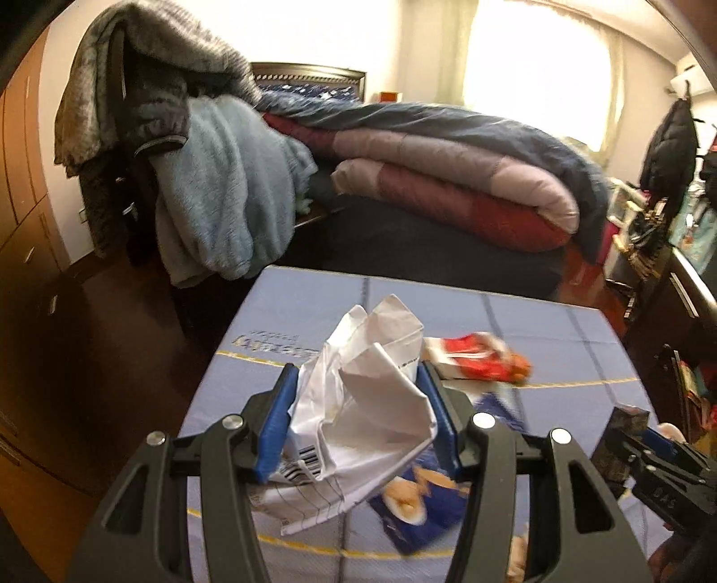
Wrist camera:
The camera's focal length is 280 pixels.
Q: Give the depth of the blue blanket at (215, 189) relative to the camera. A rough figure will do. Answer "not visible" if you can't see it.
A: 38 cm.
Q: Next: the point at (385, 390) or the point at (459, 223), which is closer to the camera?
A: The point at (385, 390).
Q: What is the distance between the camera and the point at (569, 162)? A rough figure will do.
A: 34 cm.
Q: Find the crumpled white paper and give the pixel. Answer "not visible" if you can't see it.
A: (368, 404)
